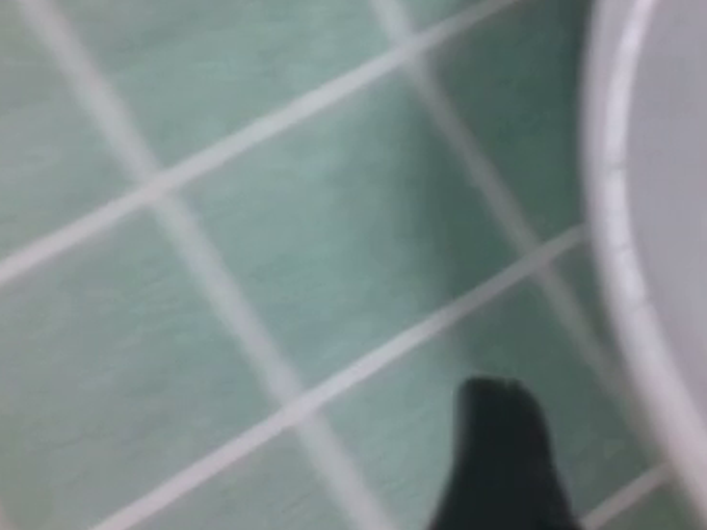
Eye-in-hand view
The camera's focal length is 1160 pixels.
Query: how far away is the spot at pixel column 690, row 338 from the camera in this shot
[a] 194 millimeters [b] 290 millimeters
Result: [a] 194 millimeters
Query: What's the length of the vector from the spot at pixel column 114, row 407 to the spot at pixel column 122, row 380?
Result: 4 millimeters
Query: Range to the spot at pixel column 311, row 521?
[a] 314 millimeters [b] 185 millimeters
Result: [b] 185 millimeters
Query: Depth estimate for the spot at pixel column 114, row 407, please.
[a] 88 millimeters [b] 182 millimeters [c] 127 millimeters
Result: [b] 182 millimeters
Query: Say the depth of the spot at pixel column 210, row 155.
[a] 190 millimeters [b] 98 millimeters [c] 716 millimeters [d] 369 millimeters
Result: [a] 190 millimeters
